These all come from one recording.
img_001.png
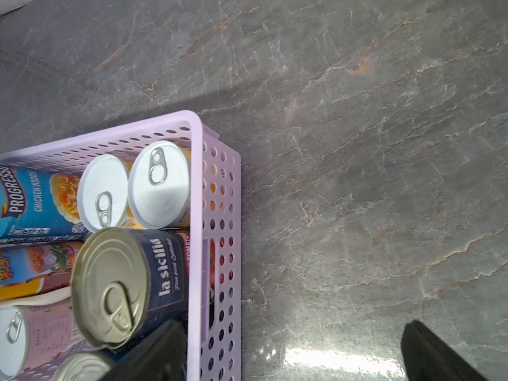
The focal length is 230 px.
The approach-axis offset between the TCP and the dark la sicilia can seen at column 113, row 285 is 0.051 metres.
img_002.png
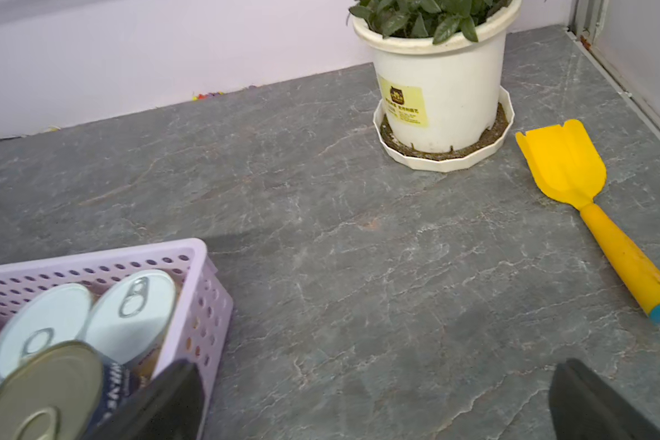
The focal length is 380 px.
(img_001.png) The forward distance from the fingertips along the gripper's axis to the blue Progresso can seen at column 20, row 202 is 0.145 metres.
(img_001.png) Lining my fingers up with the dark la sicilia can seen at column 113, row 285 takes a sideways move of 0.116 metres to the left.
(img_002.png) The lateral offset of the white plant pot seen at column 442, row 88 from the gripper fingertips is 0.067 metres to the right.
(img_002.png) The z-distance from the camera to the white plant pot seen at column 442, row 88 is 0.364 metres.
